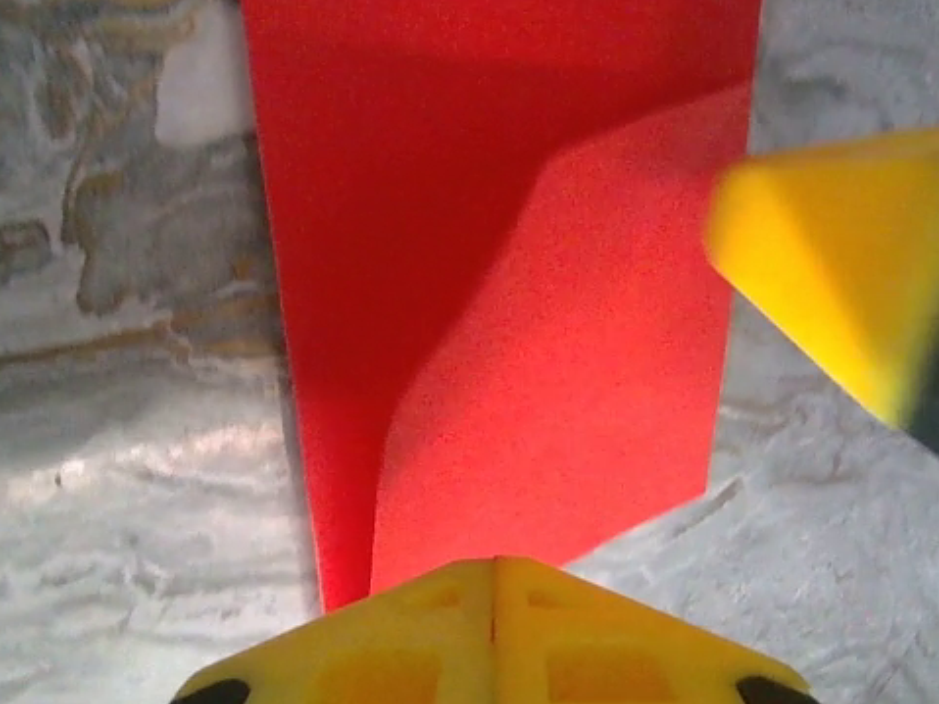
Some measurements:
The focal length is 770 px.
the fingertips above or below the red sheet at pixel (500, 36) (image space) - below
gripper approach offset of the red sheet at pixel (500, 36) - 5.3 centimeters
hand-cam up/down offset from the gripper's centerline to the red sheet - up 5.9 centimeters
